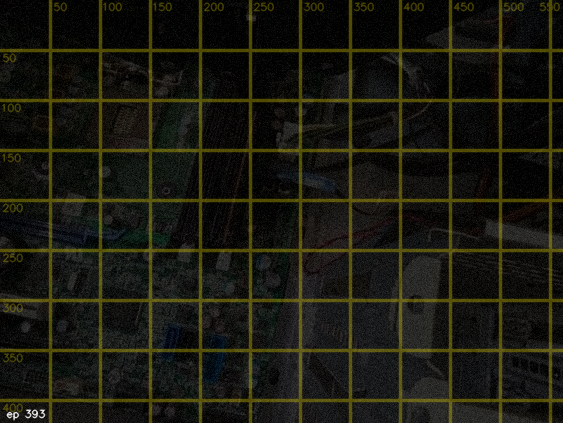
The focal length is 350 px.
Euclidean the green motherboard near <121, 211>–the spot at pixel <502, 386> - 241 mm.
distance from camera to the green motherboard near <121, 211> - 205 mm.
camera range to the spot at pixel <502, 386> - 194 mm.
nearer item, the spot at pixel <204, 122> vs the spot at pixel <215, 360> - The spot at pixel <215, 360>.
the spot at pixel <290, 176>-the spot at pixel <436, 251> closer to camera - The spot at pixel <436, 251>.
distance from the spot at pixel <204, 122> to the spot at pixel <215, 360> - 138 mm.
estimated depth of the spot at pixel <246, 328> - 194 mm.
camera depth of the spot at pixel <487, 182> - 199 mm.
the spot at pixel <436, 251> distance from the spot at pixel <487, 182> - 159 mm.
